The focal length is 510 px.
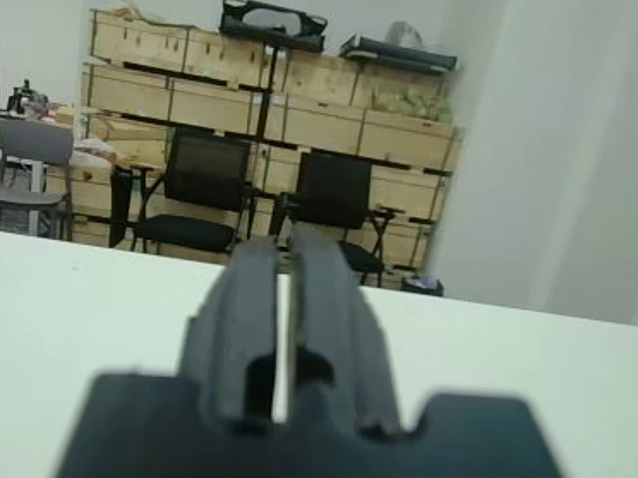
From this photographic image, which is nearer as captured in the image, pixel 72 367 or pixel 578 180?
pixel 72 367

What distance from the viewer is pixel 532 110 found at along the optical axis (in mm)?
2884

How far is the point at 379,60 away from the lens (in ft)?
9.62

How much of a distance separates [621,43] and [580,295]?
134.8cm

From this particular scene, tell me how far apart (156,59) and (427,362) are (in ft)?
8.54

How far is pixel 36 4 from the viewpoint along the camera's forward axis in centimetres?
340.7

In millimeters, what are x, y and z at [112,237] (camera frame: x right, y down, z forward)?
(-1027, -11, 2455)

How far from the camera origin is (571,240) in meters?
2.99

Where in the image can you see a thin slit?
[285, 340]

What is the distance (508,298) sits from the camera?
3.03 metres

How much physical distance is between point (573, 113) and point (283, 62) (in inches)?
61.66

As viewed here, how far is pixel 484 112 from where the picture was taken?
287.2 centimetres

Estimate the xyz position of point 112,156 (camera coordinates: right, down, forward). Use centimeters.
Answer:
(-105.8, -42.2, 256.6)

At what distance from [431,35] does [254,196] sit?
5.345ft

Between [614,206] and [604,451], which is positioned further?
[614,206]

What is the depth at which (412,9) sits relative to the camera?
3378 mm

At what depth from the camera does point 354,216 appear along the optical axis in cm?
278.7

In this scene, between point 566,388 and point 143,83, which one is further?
point 143,83
